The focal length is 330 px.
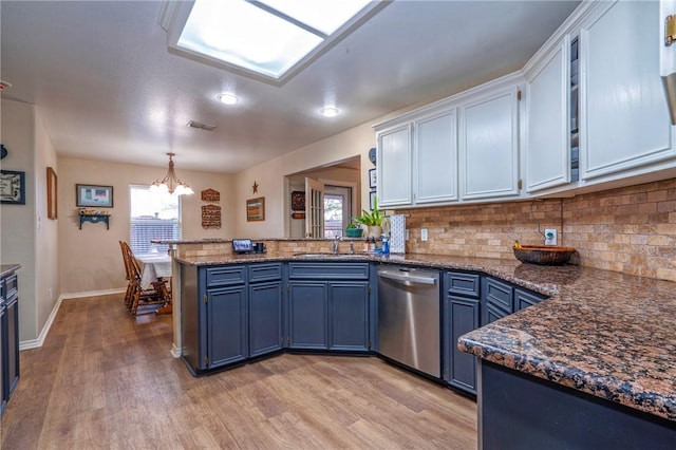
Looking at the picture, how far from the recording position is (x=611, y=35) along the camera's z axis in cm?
140

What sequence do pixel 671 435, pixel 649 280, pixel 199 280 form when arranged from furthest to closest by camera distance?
pixel 199 280
pixel 649 280
pixel 671 435

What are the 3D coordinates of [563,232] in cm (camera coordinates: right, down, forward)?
(157, 6, 228)

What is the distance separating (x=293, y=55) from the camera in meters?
2.36

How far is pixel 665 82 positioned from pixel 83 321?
17.4ft

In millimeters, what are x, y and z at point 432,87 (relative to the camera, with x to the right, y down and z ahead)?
(830, -1210, 2865)

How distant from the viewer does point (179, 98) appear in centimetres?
302

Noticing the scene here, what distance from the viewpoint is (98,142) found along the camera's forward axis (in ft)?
14.6

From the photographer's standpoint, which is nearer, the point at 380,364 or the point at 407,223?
the point at 380,364

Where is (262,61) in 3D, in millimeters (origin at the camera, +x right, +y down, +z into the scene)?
(-567, -1225, 2449)

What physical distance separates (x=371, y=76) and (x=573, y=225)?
1.83 meters

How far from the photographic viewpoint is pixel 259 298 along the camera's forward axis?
2.76m

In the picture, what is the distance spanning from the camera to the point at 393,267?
2.63 metres

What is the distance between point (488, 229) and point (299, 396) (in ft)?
6.43

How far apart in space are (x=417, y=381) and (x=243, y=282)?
1.55m

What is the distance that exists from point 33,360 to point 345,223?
445cm

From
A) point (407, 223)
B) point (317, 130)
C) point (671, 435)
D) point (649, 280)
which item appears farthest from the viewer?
point (317, 130)

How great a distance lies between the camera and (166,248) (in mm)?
5859

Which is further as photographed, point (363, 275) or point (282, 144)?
point (282, 144)

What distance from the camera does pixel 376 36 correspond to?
2.08 m

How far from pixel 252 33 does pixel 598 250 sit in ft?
8.32

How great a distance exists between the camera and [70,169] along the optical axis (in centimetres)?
539

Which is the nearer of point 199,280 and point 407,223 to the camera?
point 199,280
